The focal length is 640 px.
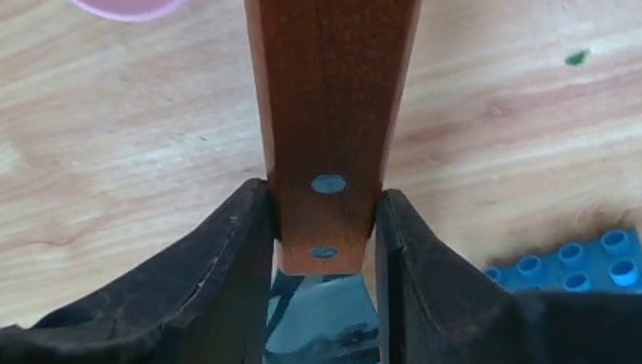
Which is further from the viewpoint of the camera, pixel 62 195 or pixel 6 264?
pixel 6 264

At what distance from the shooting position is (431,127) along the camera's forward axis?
0.227 m

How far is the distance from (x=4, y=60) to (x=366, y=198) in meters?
0.188

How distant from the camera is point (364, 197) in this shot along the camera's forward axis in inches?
5.09

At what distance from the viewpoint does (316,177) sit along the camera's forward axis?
122mm

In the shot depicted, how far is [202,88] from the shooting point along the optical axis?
240 millimetres

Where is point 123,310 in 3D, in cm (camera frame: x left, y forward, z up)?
(2.4, 8.2, -1.6)

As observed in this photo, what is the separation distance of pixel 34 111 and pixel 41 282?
94 mm

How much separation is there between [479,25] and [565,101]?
0.040m

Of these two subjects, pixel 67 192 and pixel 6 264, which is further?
pixel 6 264

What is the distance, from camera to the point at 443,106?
222mm

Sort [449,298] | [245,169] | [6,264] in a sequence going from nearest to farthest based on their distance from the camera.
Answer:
[449,298] → [245,169] → [6,264]

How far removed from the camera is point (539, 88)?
211 millimetres

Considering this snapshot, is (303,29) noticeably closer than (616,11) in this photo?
Yes

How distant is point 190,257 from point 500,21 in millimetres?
142

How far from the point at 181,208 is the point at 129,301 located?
7.52 inches

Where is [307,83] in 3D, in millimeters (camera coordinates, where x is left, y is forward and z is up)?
(2, 97, 15)

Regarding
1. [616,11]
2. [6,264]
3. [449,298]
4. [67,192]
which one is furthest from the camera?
[6,264]

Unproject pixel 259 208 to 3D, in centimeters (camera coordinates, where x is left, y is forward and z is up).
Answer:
(1.2, 12.7, -0.5)

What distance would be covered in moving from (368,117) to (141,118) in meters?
0.168

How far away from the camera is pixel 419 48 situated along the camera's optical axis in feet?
0.698

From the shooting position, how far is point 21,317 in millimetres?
333

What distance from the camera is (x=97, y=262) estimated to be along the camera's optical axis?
30.1 cm
